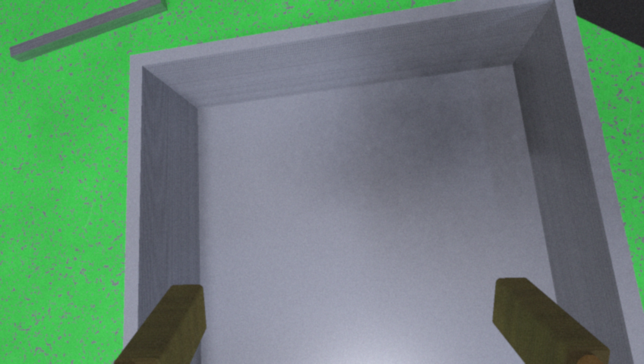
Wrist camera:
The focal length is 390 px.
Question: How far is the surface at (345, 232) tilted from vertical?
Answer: 90 degrees

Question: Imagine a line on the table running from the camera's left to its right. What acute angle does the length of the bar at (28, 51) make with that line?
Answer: 15 degrees

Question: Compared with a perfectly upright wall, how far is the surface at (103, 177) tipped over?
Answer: 90 degrees

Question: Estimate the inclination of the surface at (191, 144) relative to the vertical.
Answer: 0 degrees

